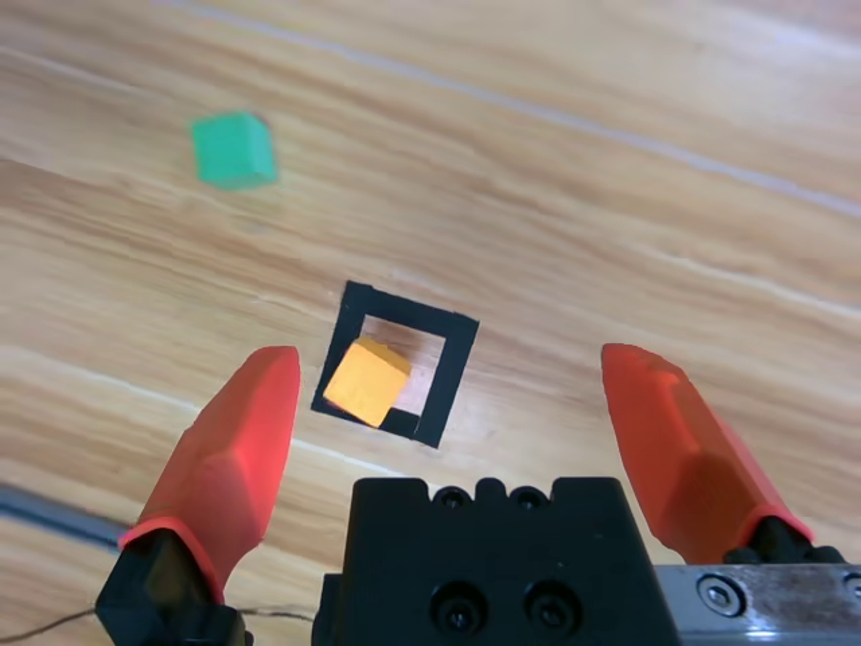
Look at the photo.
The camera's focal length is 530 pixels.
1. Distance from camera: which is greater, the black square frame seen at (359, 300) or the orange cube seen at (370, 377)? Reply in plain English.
The black square frame is more distant.
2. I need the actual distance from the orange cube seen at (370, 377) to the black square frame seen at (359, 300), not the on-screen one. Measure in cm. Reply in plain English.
approx 9.4 centimetres
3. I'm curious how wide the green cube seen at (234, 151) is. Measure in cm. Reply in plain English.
Maybe 5.2 centimetres.
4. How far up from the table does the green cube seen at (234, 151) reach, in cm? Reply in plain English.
It's 4.0 centimetres tall.
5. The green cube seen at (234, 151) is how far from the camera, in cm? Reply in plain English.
The green cube seen at (234, 151) sits about 34.5 centimetres away.
